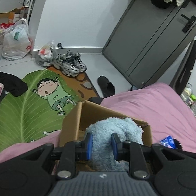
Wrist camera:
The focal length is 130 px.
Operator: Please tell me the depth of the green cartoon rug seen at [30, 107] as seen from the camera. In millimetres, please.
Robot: 750 millimetres or so.
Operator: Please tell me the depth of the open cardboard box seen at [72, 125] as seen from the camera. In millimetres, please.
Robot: 182 millimetres or so.
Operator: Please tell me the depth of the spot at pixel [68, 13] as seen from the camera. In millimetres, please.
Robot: 932 millimetres or so.
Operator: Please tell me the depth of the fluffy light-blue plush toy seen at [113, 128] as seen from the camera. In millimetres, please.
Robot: 152 millimetres or so.
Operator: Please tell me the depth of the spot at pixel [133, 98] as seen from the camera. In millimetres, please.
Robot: 475 millimetres or so.
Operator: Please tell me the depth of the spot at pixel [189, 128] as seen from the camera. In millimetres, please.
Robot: 504 millimetres or so.
